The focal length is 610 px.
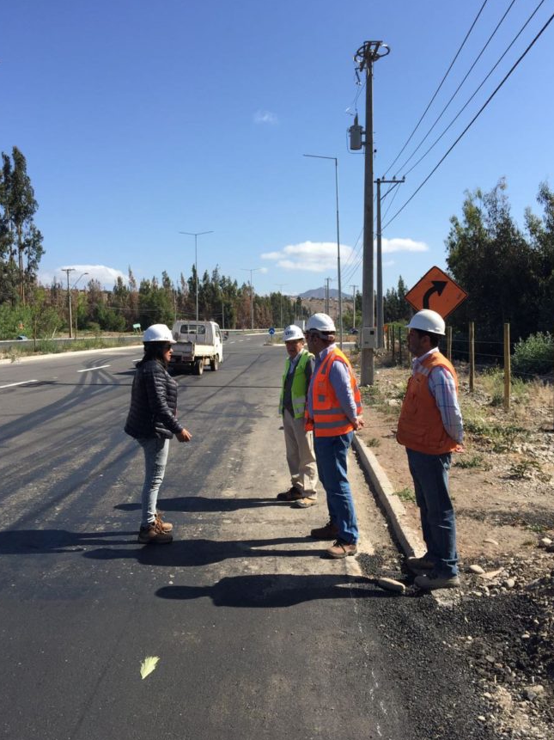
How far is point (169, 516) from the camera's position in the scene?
5.90 metres

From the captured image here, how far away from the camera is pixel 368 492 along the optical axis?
6958 millimetres

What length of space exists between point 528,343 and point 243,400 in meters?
10.3

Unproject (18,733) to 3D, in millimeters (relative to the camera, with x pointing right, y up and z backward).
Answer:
(-1162, -1633, -2729)

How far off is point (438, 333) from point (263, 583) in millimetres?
2179

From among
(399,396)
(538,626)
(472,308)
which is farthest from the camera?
(472,308)

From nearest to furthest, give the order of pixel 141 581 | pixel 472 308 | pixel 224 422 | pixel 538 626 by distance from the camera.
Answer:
pixel 538 626 < pixel 141 581 < pixel 224 422 < pixel 472 308

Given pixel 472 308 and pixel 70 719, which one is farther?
pixel 472 308

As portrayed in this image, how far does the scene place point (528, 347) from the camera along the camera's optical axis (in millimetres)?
19160

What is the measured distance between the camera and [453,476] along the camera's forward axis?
23.4 ft

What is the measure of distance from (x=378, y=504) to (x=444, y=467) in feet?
7.82

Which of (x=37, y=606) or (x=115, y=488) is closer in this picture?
(x=37, y=606)

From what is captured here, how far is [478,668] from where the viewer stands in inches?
129

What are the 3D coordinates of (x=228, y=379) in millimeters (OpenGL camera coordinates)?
(-1651, -327, -20792)

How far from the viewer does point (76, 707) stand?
9.55ft

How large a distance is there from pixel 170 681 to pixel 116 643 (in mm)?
537

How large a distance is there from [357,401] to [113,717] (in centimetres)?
296

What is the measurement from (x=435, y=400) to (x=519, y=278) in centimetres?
2455

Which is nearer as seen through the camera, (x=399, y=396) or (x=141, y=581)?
(x=141, y=581)

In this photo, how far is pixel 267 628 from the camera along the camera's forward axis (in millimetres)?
3701

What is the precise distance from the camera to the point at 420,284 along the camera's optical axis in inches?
378

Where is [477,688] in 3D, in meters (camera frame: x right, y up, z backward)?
(1.01, -1.61, -3.09)

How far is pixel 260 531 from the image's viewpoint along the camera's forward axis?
5483 millimetres
